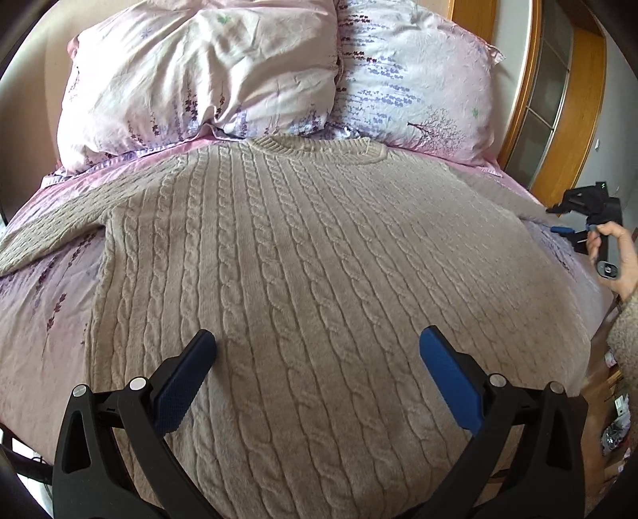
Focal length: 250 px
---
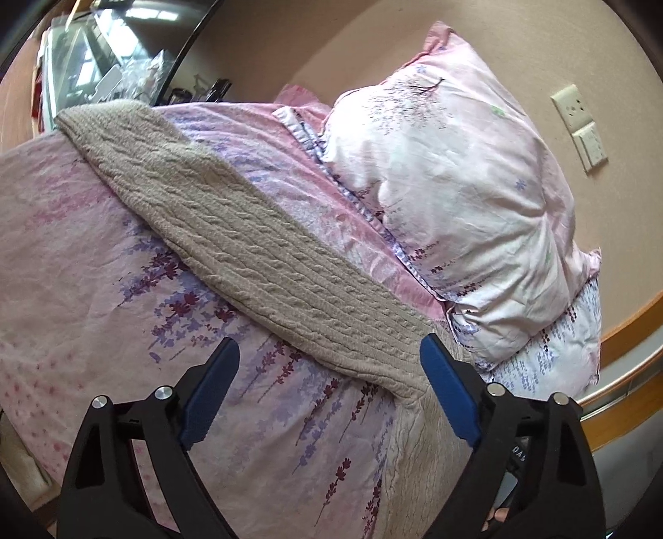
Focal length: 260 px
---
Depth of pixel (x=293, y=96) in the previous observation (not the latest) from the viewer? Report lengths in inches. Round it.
12in
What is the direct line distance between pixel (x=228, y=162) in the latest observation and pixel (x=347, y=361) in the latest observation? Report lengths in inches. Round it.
7in
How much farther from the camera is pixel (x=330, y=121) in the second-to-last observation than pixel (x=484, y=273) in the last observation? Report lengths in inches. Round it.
2in
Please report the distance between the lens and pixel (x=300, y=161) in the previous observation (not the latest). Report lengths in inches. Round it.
12in
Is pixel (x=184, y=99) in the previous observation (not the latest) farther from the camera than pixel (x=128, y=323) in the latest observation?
Yes
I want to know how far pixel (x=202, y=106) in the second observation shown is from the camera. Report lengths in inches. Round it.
8in
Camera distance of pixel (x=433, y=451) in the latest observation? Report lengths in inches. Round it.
8in
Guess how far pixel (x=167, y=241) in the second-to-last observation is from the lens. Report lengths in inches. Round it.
6in
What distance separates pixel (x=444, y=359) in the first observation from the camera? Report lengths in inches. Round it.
3in
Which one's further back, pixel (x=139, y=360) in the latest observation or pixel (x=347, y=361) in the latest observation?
Pixel (x=347, y=361) in the latest observation
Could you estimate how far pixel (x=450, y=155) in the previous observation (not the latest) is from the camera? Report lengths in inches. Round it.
17in
